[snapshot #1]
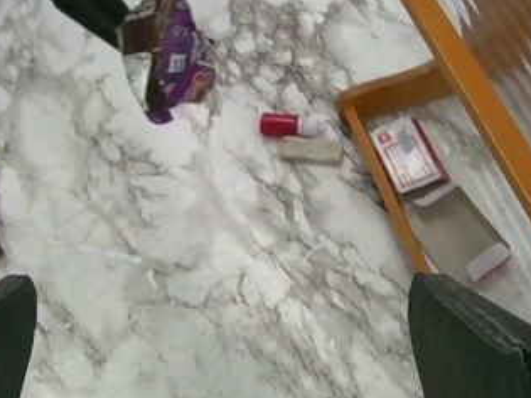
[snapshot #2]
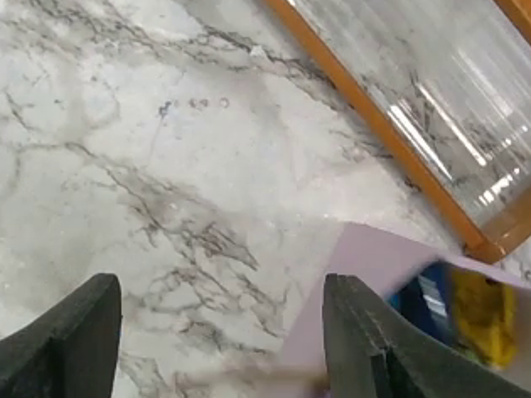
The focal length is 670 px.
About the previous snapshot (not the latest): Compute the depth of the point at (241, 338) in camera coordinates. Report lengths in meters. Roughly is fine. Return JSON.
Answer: {"value_m": 0.51}
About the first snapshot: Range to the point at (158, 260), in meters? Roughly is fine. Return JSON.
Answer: {"value_m": 0.55}
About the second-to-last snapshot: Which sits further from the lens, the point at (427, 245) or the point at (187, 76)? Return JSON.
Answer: {"value": "point at (427, 245)"}
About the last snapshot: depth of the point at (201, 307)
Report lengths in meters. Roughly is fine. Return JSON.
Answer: {"value_m": 0.40}
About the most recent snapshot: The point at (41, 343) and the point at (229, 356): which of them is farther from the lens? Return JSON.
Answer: {"value": "point at (229, 356)"}
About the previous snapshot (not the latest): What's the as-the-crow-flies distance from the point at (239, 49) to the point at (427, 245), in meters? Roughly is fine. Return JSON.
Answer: {"value_m": 0.28}
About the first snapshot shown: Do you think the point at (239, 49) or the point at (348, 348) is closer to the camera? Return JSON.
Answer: {"value": "point at (348, 348)"}
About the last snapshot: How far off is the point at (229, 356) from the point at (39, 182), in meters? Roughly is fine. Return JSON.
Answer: {"value_m": 0.15}
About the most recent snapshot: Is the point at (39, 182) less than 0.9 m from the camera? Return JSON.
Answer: {"value": true}
